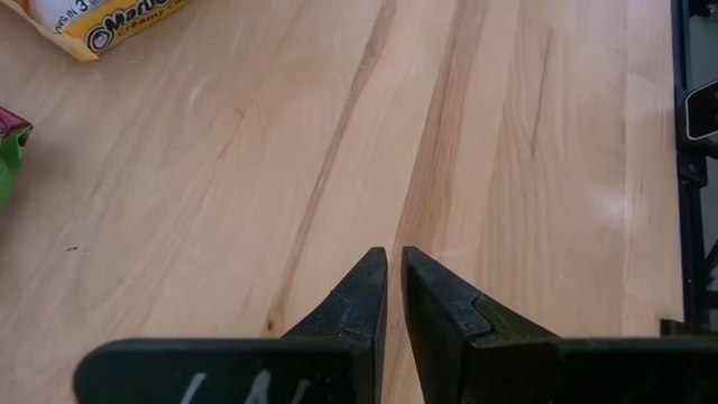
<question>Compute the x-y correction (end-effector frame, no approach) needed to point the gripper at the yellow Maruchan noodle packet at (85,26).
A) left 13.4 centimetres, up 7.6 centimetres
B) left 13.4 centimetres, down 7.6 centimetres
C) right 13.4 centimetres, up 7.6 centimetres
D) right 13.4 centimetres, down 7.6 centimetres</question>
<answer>A)</answer>
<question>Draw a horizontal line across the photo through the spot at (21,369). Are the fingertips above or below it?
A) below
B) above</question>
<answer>B)</answer>
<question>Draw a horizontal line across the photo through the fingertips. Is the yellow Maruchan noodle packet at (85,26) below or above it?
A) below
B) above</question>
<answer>B)</answer>
